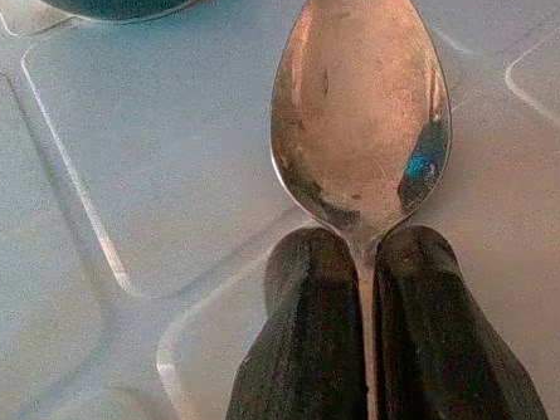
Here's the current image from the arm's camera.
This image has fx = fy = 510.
Can you tell if the spoon at (360, 98) is more than 0.3m away from the camera? (yes/no)
Answer: No
distance camera point (246, 248)
(Unit: meters)
Answer: From the viewpoint of this photo, point (246, 248) is 0.116m away.
Is point (448, 43) farther from the camera than point (321, 28), or is it the other way around?
Answer: Ranking point (448, 43) and point (321, 28) by depth, the farther comes out as point (448, 43).
For point (544, 150) and point (429, 320), whose distance to the camera is larger?
Answer: Comparing point (544, 150) with point (429, 320), the object at greater depth is point (544, 150).
Give the depth of point (526, 93) relative to the camera. (Unit: meters)
Answer: The z-distance from the camera to point (526, 93) is 0.131m.
